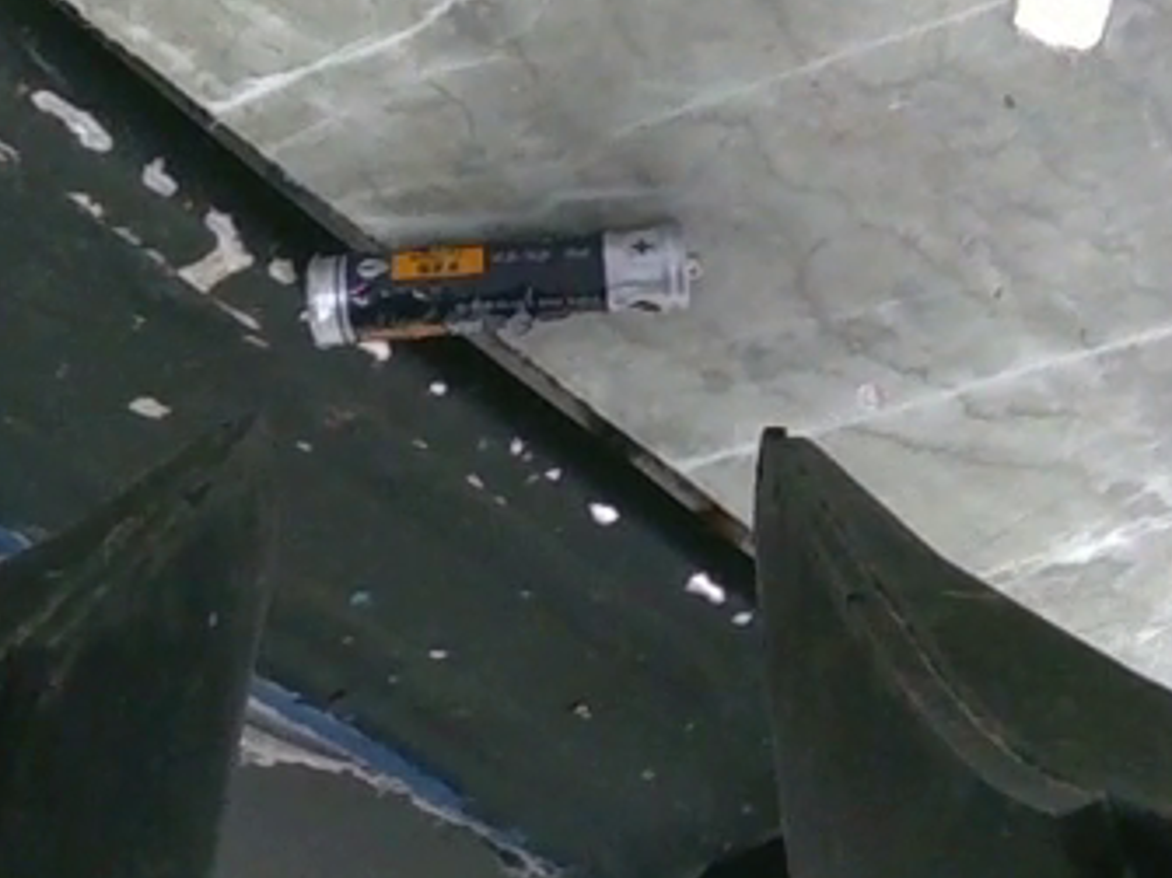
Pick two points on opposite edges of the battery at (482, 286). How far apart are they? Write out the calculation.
Physical span ≈ 4.4 cm
Edges: (304, 303), (694, 266)
Apparent span = √((694 − 304)² + (303 − 266)²) = 392 px
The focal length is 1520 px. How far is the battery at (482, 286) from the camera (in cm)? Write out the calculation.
Distance = focal length × physical span / apparent span = 1520 × 4.4 / 392 = 17.1 cm
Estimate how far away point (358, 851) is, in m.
0.241
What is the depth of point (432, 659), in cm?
21.7
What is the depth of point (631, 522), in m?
0.201
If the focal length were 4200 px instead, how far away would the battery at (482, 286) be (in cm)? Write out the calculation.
Distance = focal length × physical span / apparent span = 4200 × 4.4 / 392 = 47.1 cm
